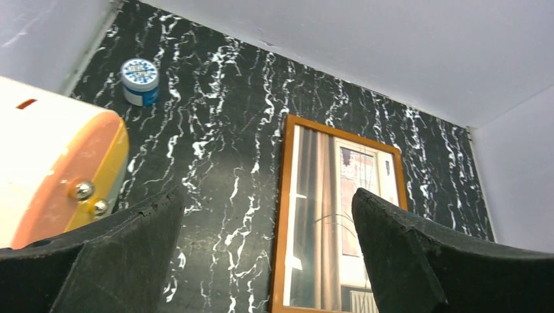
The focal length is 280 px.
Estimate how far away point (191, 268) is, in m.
0.484
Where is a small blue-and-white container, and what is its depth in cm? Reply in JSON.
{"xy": [139, 71], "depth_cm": 52.4}
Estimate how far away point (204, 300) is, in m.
0.471
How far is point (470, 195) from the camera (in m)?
0.831
